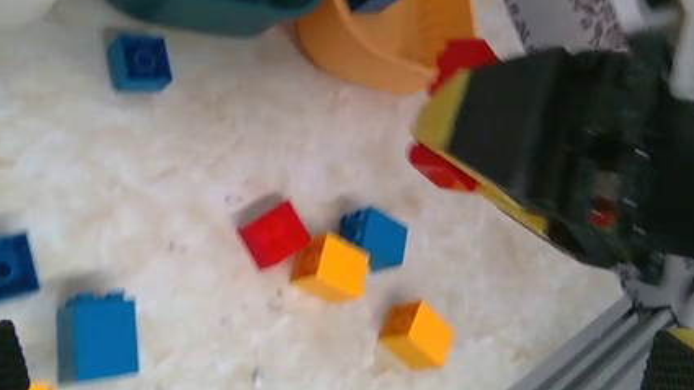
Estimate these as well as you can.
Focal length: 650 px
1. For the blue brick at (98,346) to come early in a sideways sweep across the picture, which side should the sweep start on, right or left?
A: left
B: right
A
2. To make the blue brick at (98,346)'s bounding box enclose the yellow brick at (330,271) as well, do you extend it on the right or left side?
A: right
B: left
A
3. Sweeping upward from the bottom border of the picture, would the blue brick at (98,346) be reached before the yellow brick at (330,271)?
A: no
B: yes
B
